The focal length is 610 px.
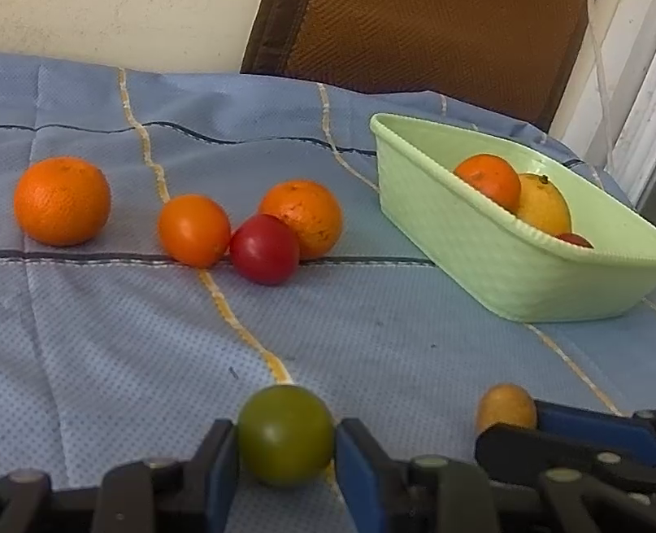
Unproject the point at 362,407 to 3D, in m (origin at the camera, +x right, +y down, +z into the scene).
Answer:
(0.012, 0.047, 0.201)

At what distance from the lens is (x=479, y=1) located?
52.4 centimetres

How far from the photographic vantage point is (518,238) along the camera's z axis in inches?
10.34

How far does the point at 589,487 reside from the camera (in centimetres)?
9.2

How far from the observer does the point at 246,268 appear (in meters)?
0.24

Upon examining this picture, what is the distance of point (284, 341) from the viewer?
0.22 m

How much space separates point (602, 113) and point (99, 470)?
681 mm

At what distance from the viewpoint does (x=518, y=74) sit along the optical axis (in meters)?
0.60

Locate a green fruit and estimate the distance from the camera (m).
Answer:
(286, 444), 0.143 m

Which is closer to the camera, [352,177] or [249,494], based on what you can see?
[249,494]

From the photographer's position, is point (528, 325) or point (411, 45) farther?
point (411, 45)

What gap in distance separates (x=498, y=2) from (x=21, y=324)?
52.0cm

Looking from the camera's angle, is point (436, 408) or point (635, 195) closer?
point (436, 408)

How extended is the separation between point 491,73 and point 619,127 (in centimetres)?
20.5

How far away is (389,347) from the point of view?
0.778ft

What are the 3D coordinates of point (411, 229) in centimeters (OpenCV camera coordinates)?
(4.7, -2.1, 34.2)

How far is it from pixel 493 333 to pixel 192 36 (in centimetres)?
33.1

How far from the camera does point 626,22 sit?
617 millimetres
